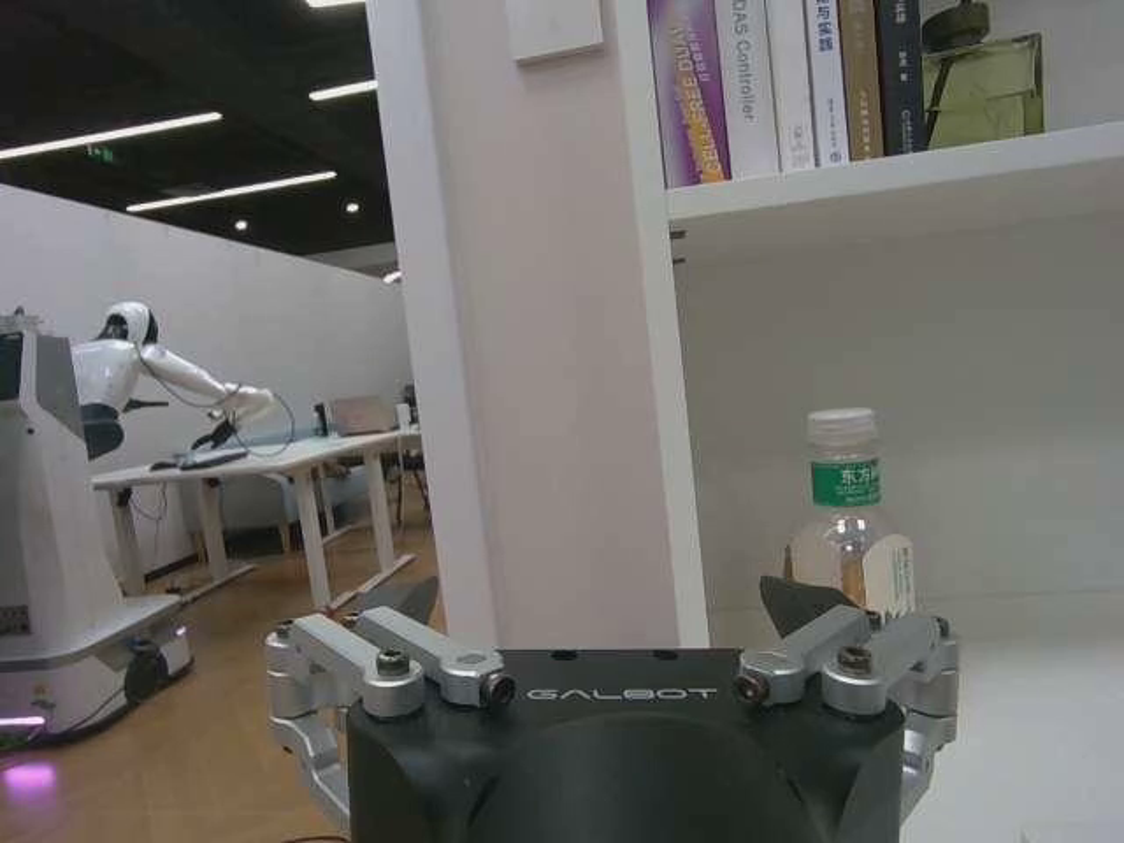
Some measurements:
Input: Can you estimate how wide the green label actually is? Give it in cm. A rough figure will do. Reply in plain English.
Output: It measures about 3cm.
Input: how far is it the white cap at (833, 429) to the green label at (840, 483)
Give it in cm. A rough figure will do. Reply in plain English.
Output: 3cm
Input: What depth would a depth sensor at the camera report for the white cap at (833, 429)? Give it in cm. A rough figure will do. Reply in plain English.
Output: It's roughly 42cm from the lens.
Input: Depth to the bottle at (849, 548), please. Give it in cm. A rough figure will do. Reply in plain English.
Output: The camera is 41cm from the bottle at (849, 548).
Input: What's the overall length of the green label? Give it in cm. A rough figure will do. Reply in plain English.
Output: Looks like 4cm.
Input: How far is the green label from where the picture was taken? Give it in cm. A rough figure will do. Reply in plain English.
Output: That's 42cm.
